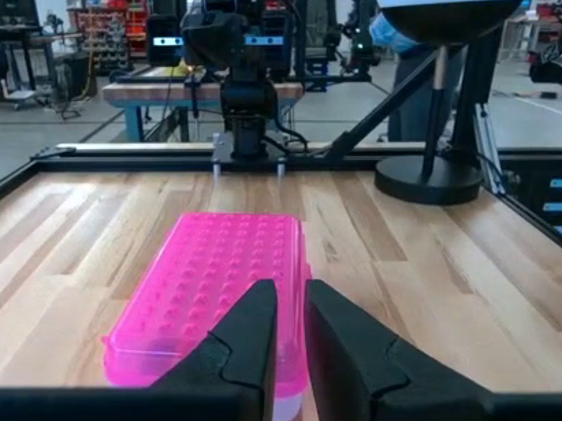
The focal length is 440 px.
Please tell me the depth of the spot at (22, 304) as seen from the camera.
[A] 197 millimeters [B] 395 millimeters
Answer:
B
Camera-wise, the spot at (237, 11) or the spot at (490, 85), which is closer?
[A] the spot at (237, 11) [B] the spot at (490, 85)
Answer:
A
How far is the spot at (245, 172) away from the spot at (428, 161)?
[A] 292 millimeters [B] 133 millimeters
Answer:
A
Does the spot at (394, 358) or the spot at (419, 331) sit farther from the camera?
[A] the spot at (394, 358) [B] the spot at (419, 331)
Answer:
B
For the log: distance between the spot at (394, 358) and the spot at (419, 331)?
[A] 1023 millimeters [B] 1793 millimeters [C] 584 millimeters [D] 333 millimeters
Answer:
D
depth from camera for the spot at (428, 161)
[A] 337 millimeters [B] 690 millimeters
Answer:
B
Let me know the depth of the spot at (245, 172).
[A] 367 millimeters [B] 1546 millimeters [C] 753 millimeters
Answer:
C
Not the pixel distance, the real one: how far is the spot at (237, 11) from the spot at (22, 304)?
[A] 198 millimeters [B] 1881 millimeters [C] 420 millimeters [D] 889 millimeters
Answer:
C
